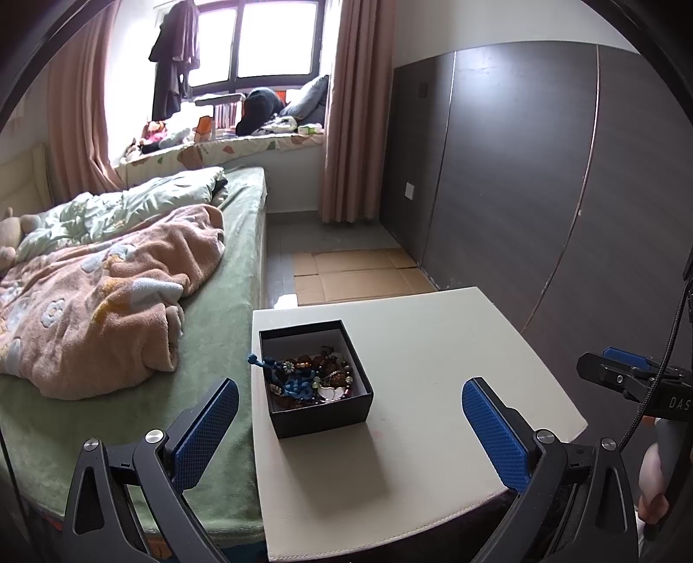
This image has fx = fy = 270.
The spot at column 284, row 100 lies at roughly 75.1 inches from the camera.
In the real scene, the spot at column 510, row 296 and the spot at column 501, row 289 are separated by 1.9 inches, point to point.
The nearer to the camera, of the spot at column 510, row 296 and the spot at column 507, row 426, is the spot at column 507, row 426.
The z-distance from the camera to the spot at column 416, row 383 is 13.2 inches.
